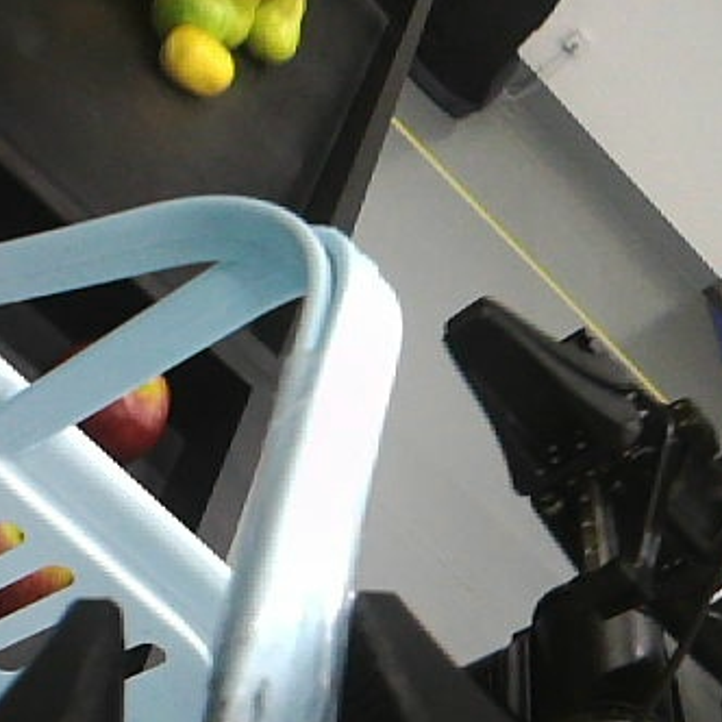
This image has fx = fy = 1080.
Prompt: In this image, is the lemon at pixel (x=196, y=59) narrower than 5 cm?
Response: No.

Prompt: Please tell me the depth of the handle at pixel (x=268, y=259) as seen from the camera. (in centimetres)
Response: 15.9 cm.

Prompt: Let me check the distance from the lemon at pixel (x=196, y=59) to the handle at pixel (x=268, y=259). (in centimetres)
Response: 94.2 cm.

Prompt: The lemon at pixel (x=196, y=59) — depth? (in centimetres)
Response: 104.9 cm.

